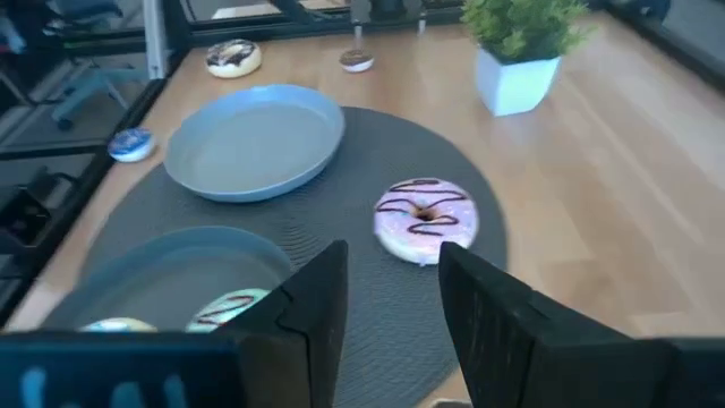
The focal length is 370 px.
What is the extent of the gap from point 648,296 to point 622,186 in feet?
0.38

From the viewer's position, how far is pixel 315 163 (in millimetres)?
377

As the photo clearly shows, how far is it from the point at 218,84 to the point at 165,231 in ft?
0.92

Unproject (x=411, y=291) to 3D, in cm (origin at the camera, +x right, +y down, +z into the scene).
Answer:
(3.7, 6.5, 27.6)

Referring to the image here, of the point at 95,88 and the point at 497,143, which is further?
the point at 95,88

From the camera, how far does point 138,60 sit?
0.63 meters

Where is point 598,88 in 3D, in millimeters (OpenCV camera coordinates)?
(292, -142, 451)

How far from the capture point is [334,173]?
14.70 inches

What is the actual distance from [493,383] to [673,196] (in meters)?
0.36

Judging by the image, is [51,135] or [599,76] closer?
[599,76]

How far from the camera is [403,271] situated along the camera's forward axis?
289 mm

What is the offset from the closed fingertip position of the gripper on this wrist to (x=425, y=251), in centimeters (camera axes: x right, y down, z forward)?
(3.7, 1.6, 16.7)

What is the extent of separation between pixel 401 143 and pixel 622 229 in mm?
217

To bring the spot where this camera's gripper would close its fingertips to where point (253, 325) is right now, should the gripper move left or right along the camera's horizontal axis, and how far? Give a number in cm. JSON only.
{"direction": "left", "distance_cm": 2.8}

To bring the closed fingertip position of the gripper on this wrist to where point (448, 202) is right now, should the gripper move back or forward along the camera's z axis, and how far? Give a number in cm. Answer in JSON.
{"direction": "forward", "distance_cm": 18.9}

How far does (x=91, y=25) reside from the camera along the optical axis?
640 mm

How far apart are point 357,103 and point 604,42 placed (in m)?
0.38

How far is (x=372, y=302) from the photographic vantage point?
0.27 meters

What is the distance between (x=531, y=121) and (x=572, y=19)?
0.351 ft

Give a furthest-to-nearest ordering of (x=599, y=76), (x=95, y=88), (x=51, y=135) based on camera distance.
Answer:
(x=95, y=88), (x=51, y=135), (x=599, y=76)

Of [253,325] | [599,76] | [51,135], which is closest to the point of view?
[253,325]

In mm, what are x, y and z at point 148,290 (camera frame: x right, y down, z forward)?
(-167, 67, 288)

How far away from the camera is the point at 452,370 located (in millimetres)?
235

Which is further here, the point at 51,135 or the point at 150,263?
the point at 51,135

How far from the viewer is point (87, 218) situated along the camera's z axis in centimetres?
35.9

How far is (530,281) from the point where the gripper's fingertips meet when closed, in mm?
209

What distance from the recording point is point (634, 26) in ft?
1.81
